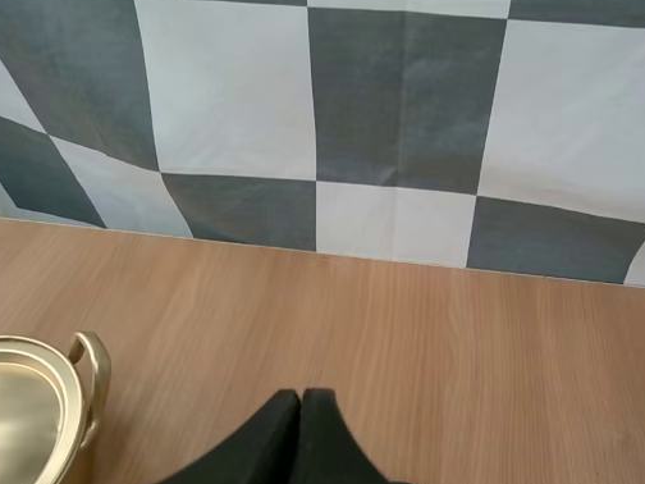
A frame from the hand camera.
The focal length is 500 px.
What is the true 3D distance from the point at (275, 96) to the point at (352, 483) (mm)? Digits only. -> 421
Tell me how far into the scene the point at (352, 483) sits, measured from the camera. [mm] Digits only. -> 69
What depth does the camera see the point at (374, 443) at (mm)? Digits only. -> 374
Estimate the camera's range to the point at (275, 96). [mm] Digits only. -> 455
I want to know how far the point at (309, 259) is from the point at (374, 443). [mm] Digits only. -> 209
